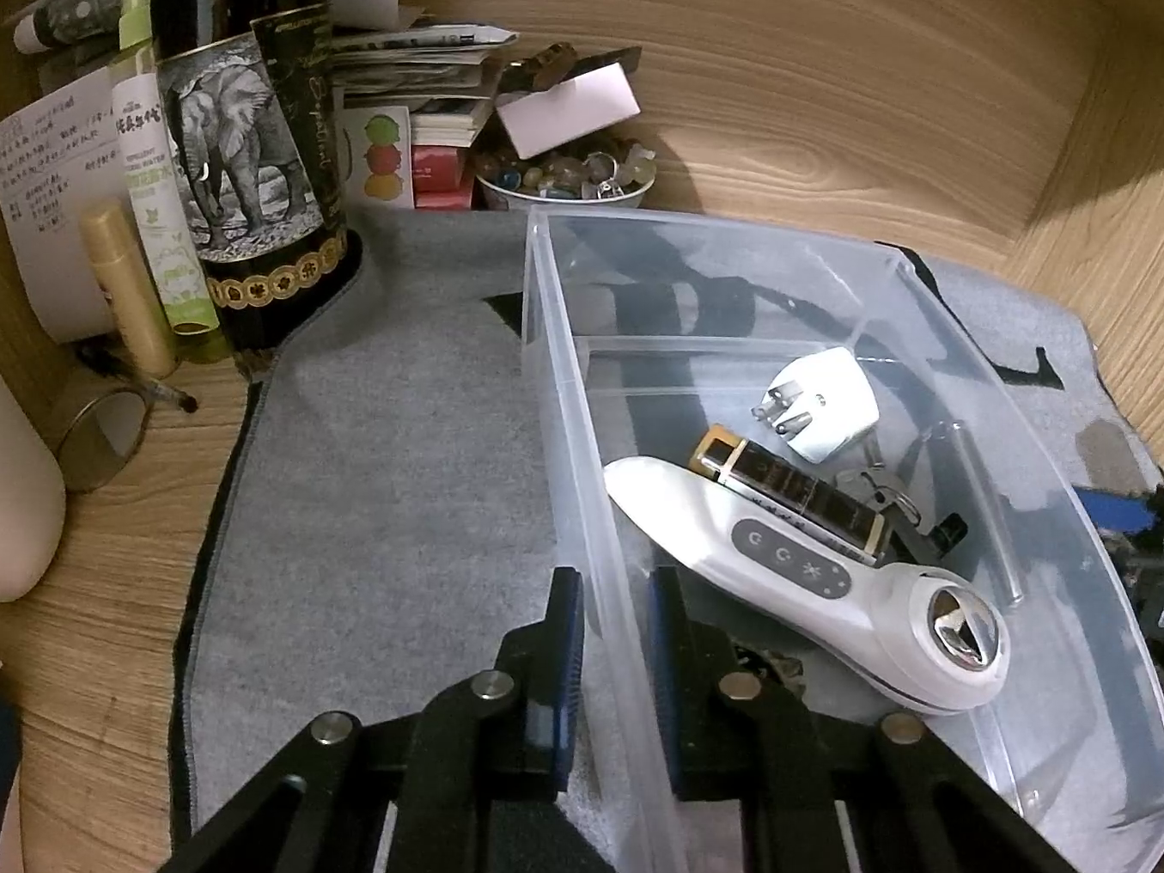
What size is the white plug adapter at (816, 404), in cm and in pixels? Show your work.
Real size ~ 3.9 cm
Opposite edges: (790, 362), (843, 448)
Apparent size = sqrt((843 - 790)**2 + (448 - 362)**2) = 101 px
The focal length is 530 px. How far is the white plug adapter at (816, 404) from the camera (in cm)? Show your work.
Distance from the camera = focal length * real size / apparent size = 530 * 3.9 / 101 = 20.5 cm
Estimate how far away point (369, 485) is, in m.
0.174
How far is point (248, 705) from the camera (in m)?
0.119
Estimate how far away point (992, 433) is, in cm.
15.8
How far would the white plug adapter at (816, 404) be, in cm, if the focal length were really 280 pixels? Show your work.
Distance from the camera = focal length * real size / apparent size = 280 * 3.9 / 101 = 10.8 cm
